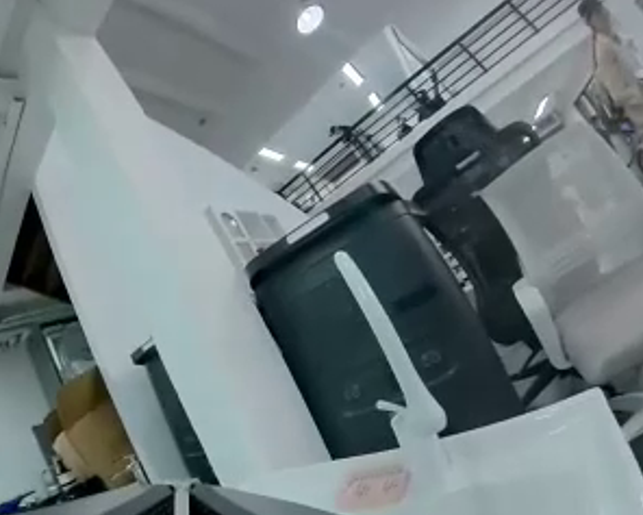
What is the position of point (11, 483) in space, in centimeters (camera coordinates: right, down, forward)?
(-282.9, 219.7, 169.2)

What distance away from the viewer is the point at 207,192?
260.1 cm

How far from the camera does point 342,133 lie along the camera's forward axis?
5987mm

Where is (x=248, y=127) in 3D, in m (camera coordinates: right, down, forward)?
(-1.157, -2.338, 5.764)

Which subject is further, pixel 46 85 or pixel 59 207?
pixel 59 207

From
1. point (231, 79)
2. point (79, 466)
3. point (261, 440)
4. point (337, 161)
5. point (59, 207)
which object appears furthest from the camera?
point (337, 161)

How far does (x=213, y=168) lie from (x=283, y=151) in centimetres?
331.4

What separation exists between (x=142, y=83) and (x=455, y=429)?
17.643 feet

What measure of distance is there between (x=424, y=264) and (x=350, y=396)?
1.343ft

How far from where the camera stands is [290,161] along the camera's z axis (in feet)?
20.53

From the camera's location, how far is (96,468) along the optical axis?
1094 mm

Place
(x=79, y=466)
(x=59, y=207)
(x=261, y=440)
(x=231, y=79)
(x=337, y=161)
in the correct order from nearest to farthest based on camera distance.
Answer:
1. (x=261, y=440)
2. (x=79, y=466)
3. (x=59, y=207)
4. (x=231, y=79)
5. (x=337, y=161)

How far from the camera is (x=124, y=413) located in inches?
48.95

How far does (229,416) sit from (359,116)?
611.3 cm

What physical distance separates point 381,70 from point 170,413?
628.6cm

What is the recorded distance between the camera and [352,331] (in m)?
0.93

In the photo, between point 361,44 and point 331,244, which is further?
point 361,44

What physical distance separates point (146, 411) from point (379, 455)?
46.91 inches

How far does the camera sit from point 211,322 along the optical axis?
2.596 feet

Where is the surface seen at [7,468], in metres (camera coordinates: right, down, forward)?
(-2.910, 2.055, 1.739)

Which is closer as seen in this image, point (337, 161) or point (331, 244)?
point (331, 244)

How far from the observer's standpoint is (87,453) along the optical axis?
1.10m

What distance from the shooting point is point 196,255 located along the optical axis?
877mm
